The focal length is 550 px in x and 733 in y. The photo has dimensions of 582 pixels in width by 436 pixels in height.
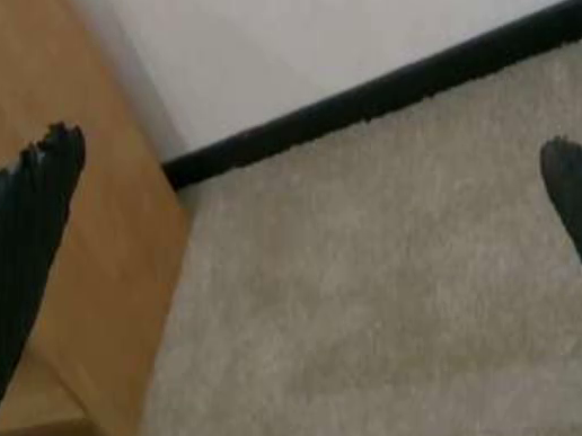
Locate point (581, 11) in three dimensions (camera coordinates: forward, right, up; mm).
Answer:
(727, 384, 206)

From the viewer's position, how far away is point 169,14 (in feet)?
2.649

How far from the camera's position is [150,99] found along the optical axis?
0.907 metres

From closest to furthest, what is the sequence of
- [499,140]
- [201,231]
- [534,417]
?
1. [534,417]
2. [499,140]
3. [201,231]

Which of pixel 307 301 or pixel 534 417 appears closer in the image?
pixel 534 417

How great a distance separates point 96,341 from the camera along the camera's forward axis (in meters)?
0.692

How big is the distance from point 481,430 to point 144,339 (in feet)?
1.479

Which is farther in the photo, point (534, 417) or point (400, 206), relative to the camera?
point (400, 206)

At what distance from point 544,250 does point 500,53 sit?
262 millimetres

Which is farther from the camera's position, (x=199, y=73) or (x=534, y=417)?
(x=199, y=73)

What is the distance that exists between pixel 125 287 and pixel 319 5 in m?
0.404

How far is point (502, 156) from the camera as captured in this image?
705mm

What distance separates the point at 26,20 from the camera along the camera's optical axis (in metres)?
0.653

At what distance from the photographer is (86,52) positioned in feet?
2.456

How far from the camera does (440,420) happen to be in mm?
563

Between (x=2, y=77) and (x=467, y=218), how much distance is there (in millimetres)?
564

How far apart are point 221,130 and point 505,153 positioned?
1.475ft

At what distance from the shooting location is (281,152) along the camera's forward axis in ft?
3.025

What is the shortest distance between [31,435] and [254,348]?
321 millimetres

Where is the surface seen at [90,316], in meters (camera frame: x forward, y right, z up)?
(0.692, -0.253, -0.092)

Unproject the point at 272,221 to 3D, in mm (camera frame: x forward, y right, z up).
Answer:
(839, -29, -2)

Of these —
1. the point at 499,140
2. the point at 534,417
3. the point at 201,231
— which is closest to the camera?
the point at 534,417

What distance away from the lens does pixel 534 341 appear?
22.01 inches
